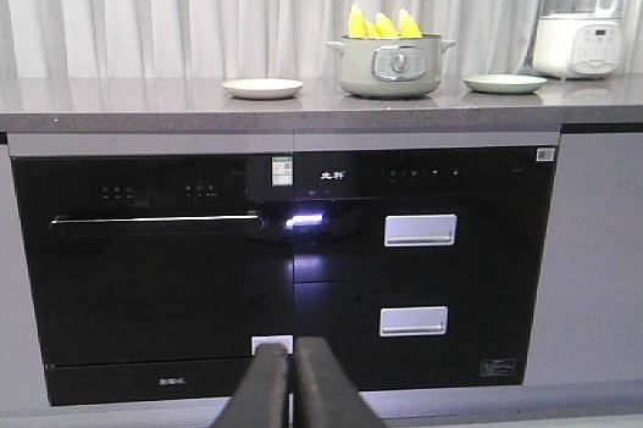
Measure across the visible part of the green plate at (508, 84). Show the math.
Real size ≈ 18.2 cm
Opposite edges: (465, 84), (544, 84)
Size in pixels = 544 - 465 = 79 px
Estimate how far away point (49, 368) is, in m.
1.430
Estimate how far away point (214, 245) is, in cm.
134.9
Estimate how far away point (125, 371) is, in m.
1.452
